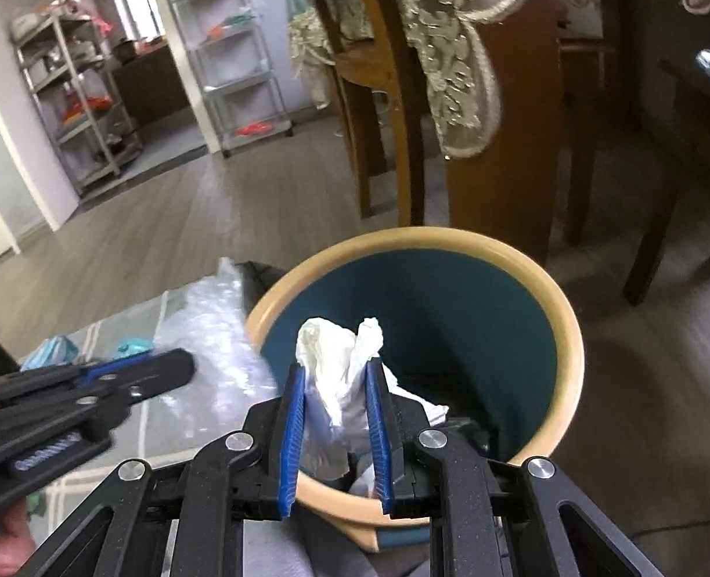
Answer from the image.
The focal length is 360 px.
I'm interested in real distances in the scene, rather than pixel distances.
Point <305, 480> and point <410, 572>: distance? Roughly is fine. roughly 26 cm
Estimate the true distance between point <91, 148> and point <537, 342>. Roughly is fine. roughly 297 cm
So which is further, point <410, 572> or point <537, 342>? point <410, 572>
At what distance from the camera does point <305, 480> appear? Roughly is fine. roughly 18 cm
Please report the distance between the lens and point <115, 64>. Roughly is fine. roughly 233 cm
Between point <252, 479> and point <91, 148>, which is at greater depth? point <91, 148>
